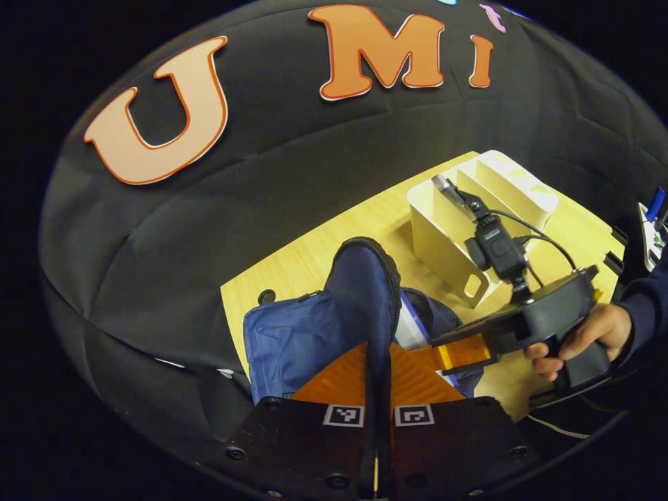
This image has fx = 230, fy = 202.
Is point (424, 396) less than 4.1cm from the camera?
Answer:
no
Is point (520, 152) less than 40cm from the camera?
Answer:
no
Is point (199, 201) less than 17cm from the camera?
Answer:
no
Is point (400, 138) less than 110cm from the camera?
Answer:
yes
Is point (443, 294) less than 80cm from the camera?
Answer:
yes
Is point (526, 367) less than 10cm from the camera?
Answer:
no
